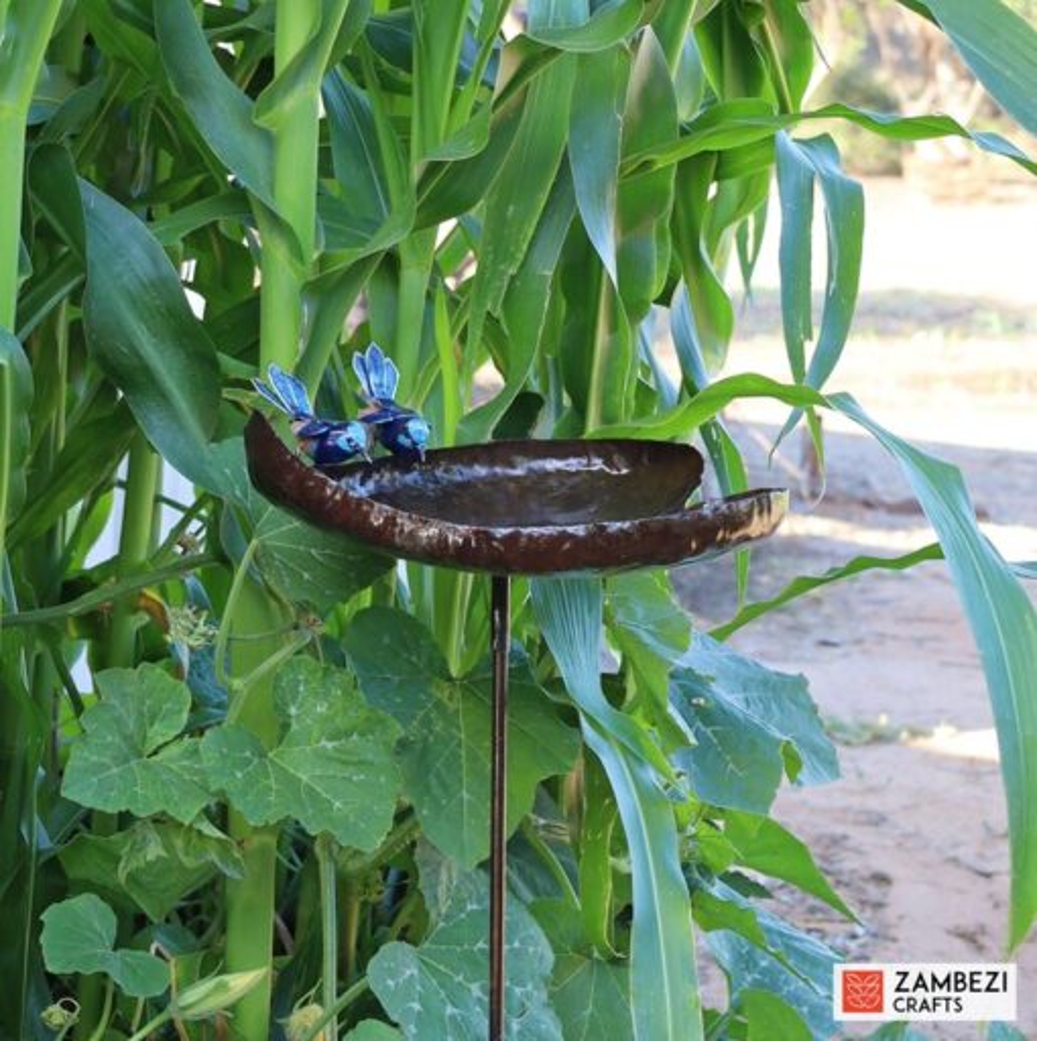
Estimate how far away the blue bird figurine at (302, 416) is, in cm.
206.4
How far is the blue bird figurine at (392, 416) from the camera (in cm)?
210.2
